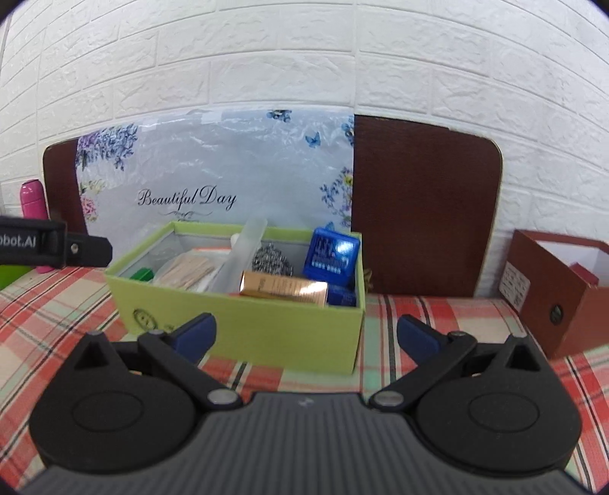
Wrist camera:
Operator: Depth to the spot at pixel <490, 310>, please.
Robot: Approx. 0.331 m
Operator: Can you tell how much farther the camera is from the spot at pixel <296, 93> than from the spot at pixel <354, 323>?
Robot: Approx. 0.105 m
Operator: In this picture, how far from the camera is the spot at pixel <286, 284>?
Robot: Approx. 0.253 m
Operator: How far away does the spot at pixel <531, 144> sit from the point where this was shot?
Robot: Approx. 0.302 m
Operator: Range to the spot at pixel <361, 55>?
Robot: Approx. 0.299 m
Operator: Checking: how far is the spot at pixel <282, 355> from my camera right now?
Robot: Approx. 0.255 m
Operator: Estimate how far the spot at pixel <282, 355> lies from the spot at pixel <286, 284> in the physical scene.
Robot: Approx. 0.069 m
